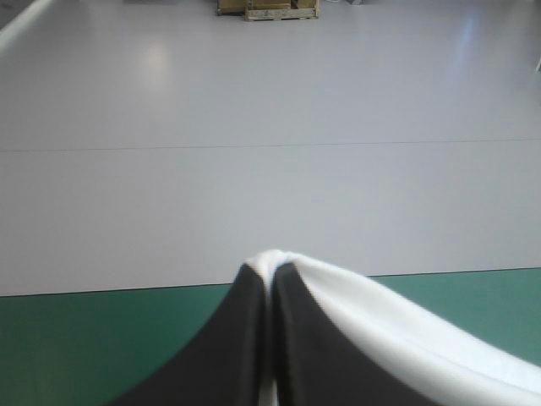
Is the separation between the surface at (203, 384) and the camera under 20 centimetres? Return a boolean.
true

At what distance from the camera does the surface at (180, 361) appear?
7.1 centimetres

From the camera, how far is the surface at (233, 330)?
8.1 centimetres

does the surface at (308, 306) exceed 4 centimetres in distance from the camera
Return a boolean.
true

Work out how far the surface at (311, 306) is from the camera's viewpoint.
9.1 centimetres

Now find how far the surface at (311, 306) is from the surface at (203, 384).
3.4 centimetres

